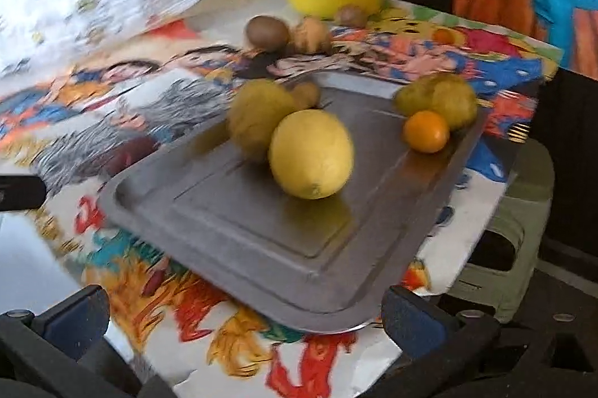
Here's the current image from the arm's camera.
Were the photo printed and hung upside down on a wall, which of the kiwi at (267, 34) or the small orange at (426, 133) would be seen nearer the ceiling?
the small orange

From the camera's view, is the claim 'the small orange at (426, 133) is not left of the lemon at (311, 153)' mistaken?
no

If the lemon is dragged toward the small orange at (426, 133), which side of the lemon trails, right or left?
left

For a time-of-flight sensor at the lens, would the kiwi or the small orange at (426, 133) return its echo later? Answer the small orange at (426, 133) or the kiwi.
the kiwi

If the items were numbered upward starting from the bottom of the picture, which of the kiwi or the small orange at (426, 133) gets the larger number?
the kiwi

